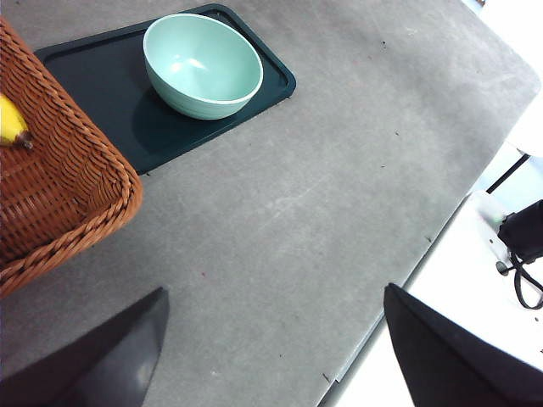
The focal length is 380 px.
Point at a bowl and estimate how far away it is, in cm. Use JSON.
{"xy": [204, 68], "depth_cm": 44.7}
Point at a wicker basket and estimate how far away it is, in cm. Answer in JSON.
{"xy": [70, 190], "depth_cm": 32.2}
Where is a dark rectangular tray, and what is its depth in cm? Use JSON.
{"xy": [100, 68], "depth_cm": 40.4}
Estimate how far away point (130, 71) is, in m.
0.42
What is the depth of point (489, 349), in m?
0.08
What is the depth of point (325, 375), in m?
0.34
